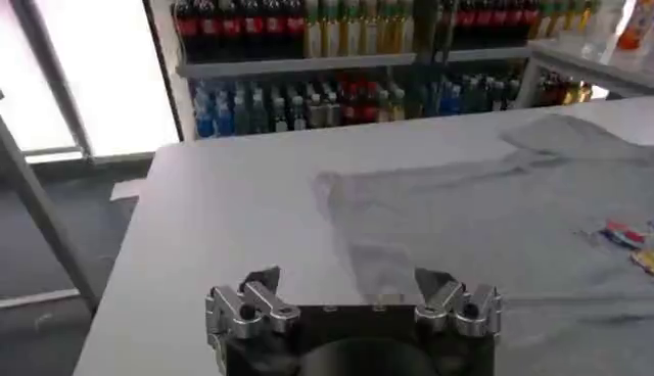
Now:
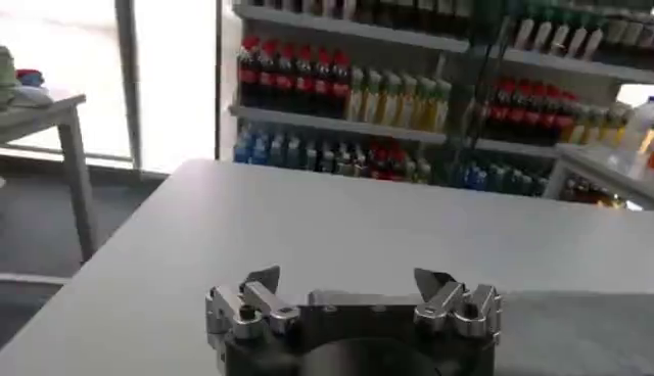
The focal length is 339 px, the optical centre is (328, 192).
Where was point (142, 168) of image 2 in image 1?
[93, 155]
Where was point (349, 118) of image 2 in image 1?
[311, 54]
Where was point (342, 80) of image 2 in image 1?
[296, 12]
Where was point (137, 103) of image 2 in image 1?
[63, 83]
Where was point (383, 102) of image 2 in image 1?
[345, 30]
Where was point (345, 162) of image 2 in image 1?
[316, 104]
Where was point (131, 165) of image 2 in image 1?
[79, 154]
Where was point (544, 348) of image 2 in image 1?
[608, 275]
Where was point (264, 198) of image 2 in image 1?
[264, 175]
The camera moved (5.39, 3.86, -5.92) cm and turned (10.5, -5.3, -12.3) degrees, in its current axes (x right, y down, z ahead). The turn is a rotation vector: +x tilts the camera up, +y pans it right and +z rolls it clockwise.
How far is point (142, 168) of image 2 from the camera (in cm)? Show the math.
In image 1: (93, 155)
Lens distortion: small
With the camera's turn undone = (93, 155) rotated by (-10.5, 5.3, 12.3) degrees = (145, 175)
Shift in y = 175 − 168 = 7 px, too small to triangulate
Depth ≈ 205.0 cm
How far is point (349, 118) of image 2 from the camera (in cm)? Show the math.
In image 1: (311, 54)
Lens distortion: small
With the camera's turn undone = (311, 54) rotated by (-10.5, 5.3, 12.3) degrees = (364, 124)
Shift in x = 364 − 349 = 15 px
Pixels from centre = 364 − 328 = 36 px
Depth = (focal length × move right − pixels from centre × move ahead) ÷ shift = (339 × 5.39 − 36 × (-5.92)) ÷ 15 = (1827.21 − (-213.12)) ÷ 15 = 2040.33 ÷ 15 = 136.0 cm
